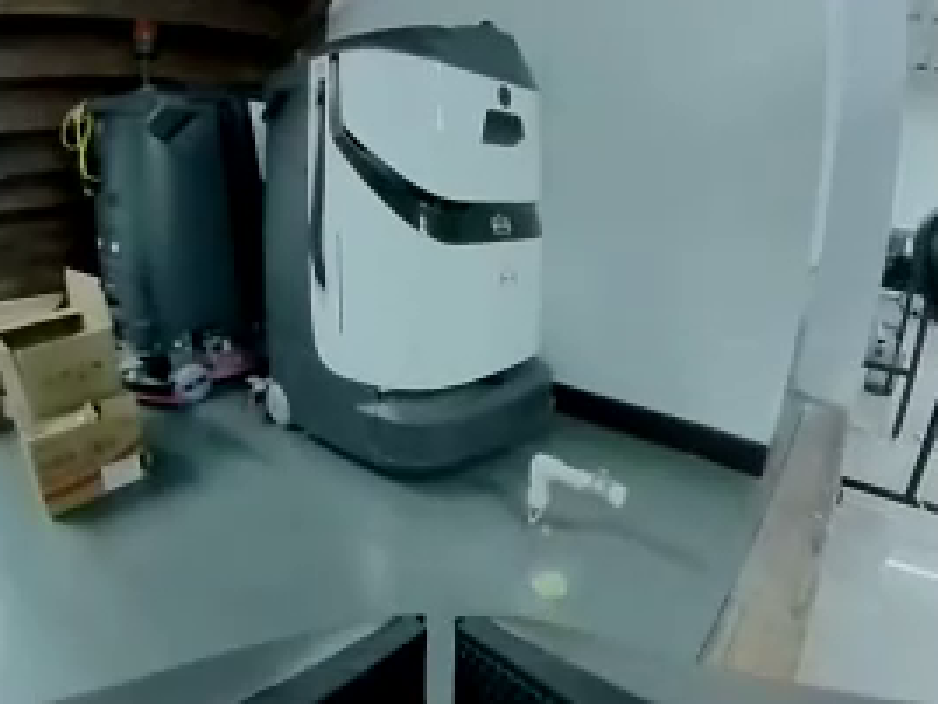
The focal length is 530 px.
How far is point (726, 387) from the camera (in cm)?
132.9
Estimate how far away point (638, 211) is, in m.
1.33
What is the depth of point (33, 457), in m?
0.97
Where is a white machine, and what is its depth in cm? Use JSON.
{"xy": [404, 257], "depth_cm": 112.3}
